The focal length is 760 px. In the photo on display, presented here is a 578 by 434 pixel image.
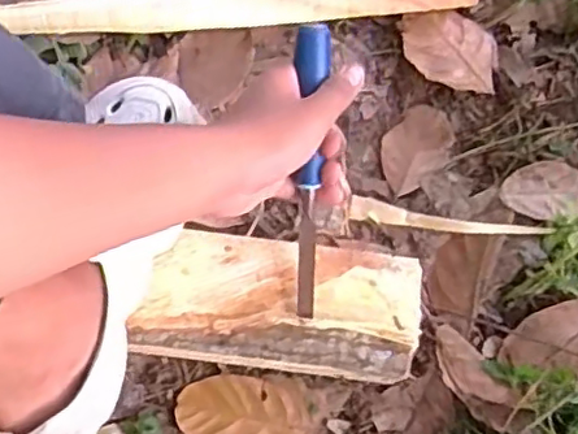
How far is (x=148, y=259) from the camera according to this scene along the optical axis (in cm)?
55.4

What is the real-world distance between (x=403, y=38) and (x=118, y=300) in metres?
0.368

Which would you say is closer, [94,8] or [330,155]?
[330,155]

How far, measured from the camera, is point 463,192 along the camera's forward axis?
2.174 feet

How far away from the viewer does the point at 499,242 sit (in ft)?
2.035

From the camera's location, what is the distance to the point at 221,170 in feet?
1.408

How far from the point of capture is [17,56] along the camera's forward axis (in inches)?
15.45

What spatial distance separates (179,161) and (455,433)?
0.322 meters

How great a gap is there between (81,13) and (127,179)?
0.358 m

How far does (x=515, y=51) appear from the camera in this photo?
0.702 meters

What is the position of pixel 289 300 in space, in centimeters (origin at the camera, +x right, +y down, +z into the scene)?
(0.0, 6.2, 56.1)

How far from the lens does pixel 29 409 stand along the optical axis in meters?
0.461

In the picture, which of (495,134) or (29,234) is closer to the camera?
(29,234)

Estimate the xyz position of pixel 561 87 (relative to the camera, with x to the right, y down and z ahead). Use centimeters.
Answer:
(24.9, -11.8, 70.3)

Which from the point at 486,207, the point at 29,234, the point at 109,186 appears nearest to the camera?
the point at 29,234

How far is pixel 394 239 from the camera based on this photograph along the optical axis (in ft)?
2.148

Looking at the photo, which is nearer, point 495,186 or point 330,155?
point 330,155

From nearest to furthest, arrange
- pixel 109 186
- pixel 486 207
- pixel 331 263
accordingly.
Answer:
pixel 109 186 → pixel 331 263 → pixel 486 207

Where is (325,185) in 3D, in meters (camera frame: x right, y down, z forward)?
(0.025, -0.022, 0.534)

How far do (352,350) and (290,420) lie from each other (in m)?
0.086

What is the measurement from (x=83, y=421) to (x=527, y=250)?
374 mm

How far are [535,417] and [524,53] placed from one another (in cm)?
33.7

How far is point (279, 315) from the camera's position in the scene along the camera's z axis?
0.557m
